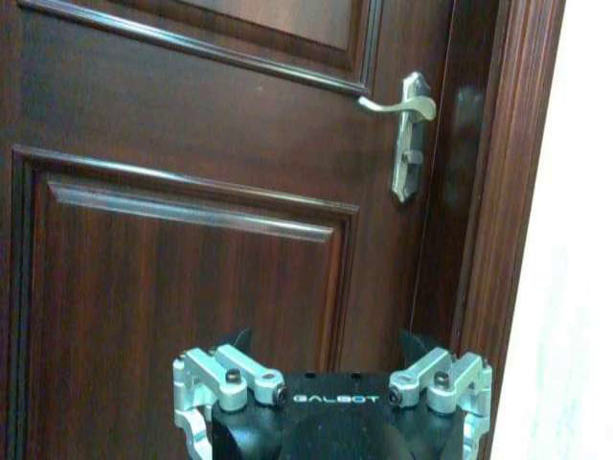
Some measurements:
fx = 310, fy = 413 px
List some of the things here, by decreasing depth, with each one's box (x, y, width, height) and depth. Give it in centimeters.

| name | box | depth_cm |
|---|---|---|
| silver door handle | [357, 72, 80, 131] | 42.5 |
| brown wooden door | [2, 0, 450, 459] | 41.5 |

